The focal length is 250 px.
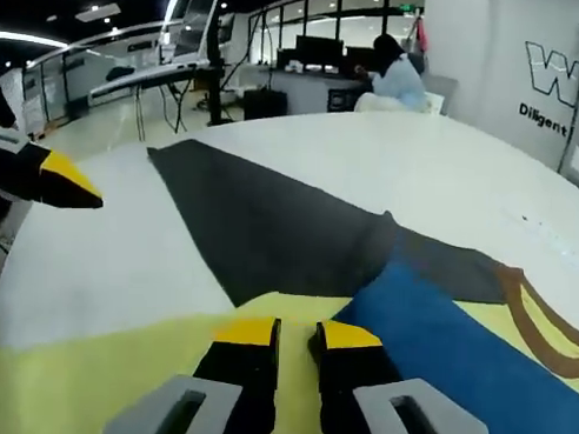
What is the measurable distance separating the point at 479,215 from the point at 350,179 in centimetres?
16.0

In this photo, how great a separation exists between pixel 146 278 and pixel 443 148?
0.51 meters

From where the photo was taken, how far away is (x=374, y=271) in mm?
161

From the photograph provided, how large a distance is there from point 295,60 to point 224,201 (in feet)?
8.20

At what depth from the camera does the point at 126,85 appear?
1.213ft

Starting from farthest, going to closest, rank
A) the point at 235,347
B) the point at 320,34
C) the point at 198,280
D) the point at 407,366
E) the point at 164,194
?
1. the point at 320,34
2. the point at 164,194
3. the point at 198,280
4. the point at 407,366
5. the point at 235,347

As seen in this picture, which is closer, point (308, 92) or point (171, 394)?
point (171, 394)

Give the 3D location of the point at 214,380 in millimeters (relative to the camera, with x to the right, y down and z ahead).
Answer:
(-23, 50, 61)

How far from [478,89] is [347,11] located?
2.81m

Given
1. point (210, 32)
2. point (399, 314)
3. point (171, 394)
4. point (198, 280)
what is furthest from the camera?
point (210, 32)

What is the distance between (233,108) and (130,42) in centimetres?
423.2

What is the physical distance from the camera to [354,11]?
2.89m

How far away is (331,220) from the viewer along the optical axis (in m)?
0.21

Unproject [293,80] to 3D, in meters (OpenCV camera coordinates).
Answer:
(0.036, -1.273, 2.083)

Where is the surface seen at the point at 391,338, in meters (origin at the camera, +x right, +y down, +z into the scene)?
(0.054, 0.066, 0.115)

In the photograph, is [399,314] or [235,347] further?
[399,314]

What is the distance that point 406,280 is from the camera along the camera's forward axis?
14.9 centimetres

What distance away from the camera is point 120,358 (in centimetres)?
9.8

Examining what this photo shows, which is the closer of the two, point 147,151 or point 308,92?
point 147,151

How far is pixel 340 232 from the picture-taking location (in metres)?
0.20

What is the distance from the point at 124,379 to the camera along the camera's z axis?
0.290ft

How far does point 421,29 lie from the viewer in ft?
5.27

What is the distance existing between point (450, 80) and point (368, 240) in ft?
6.84
